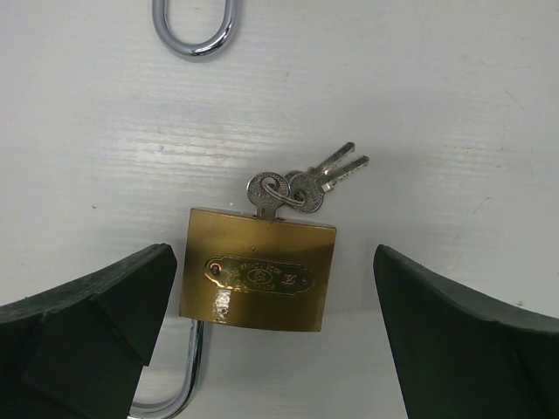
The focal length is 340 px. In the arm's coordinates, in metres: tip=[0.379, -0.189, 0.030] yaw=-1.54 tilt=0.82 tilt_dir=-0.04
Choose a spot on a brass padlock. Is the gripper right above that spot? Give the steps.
Brass padlock: pixel (258, 271)
Going straight down, the gripper lands at: (272, 248)
Error right in the image ≈ -0.006 m
Error up in the image ≈ -0.011 m
Image right, in the arm's axes = (cos(yaw), sin(yaw)) = (cos(-1.54), sin(-1.54)) = (0.031, -1.000)
Image up, in the arm's axes = (-sin(yaw), cos(yaw)) = (1.000, 0.031)
Move = error right × image right + error up × image up = -0.006 × (0.031, -1.000) + (-0.011) × (1.000, 0.031) = (-0.011, 0.006) m
New position = tip + move = (0.379, -0.189) + (-0.011, 0.006) = (0.368, -0.183) m
Length of the move = √((-0.011)² + 0.006²) = 0.013 m
Lined up (within 0.02 m)? 0.013 < 0.02, so yes
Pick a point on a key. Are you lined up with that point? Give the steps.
Key: pixel (266, 195)
Going straight down, the gripper lands at: (272, 248)
Error right in the image ≈ -0.002 m
Error up in the image ≈ 0.023 m
Image right, in the arm's axes = (cos(yaw), sin(yaw)) = (cos(-1.54), sin(-1.54)) = (0.031, -1.000)
Image up, in the arm's axes = (-sin(yaw), cos(yaw)) = (1.000, 0.031)
Move = error right × image right + error up × image up = -0.002 × (0.031, -1.000) + 0.023 × (1.000, 0.031) = (0.023, 0.003) m
New position = tip + move = (0.379, -0.189) + (0.023, 0.003) = (0.402, -0.186) m
Length of the move = √(0.023² + 0.003²) = 0.023 m
Lined up (within 0.02 m)? 0.023 ≥ 0.02, so no
